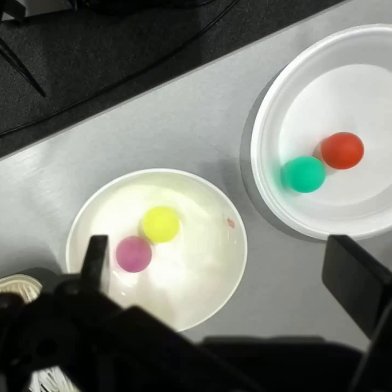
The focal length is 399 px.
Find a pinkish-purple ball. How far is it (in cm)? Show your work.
Position in the image: (133, 254)
Opposite edges: (133, 235), (133, 273)
Size in the image = 273 - 235 = 38 px
True size ≈ 4.0 cm
Depth = focal length × true size / size in the image = 399 × 4.0 / 38 = 42.0 cm
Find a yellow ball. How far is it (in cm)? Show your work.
Position in the image: (160, 223)
Opposite edges: (141, 224), (179, 224)
Size in the image = 179 - 141 = 38 px
True size ≈ 4.0 cm
Depth = focal length × true size / size in the image = 399 × 4.0 / 38 = 42.0 cm
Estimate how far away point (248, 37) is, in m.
1.164
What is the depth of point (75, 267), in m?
0.398
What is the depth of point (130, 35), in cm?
115.4
